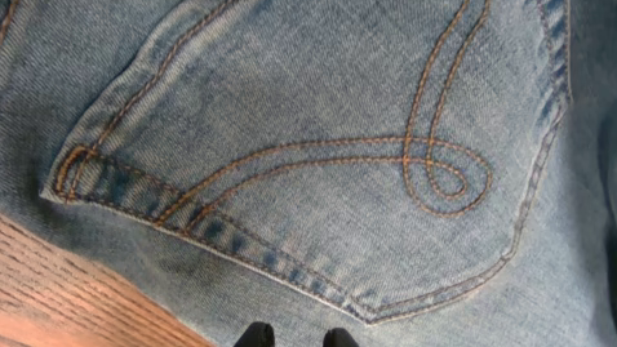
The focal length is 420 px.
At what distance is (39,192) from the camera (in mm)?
130

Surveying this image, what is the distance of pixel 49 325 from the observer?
14.9cm

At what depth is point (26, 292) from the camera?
143 mm

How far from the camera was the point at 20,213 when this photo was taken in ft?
0.433

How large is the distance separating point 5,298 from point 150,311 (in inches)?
1.92

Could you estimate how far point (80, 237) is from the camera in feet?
0.459

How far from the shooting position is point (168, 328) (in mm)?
163

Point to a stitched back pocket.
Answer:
[313, 156]

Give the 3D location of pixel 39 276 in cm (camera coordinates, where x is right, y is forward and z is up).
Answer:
(-9.4, 14.2, -3.6)

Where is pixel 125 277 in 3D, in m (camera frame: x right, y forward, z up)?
(-0.067, 0.150, -0.038)

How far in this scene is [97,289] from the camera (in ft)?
0.490

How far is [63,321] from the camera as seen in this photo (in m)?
0.150
